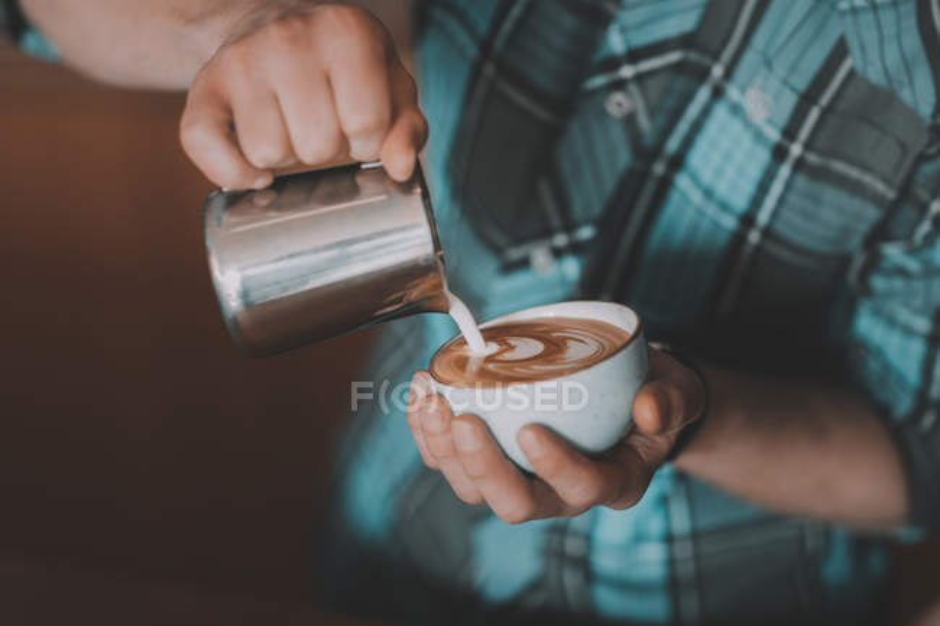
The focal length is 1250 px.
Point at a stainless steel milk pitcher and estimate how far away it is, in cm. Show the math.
Location: (321, 256)
Edges: (211, 273), (437, 236)
Apparent size = √((437 − 211)² + (273 − 236)²) = 229 px
Real size ≈ 10.2 cm
Depth = focal length × real size ÷ apparent size = 1250 × 10.2 ÷ 229 = 55.7 cm
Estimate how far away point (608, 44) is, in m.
0.788
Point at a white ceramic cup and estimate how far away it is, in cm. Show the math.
Location: (567, 395)
Edges: (454, 412), (645, 357)
Apparent size = √((645 − 454)² + (412 − 357)²) = 199 px
Real size ≈ 8.8 cm
Depth = focal length × real size ÷ apparent size = 1250 × 8.8 ÷ 199 = 55.3 cm
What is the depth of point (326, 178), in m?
0.571
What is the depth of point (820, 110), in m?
0.707
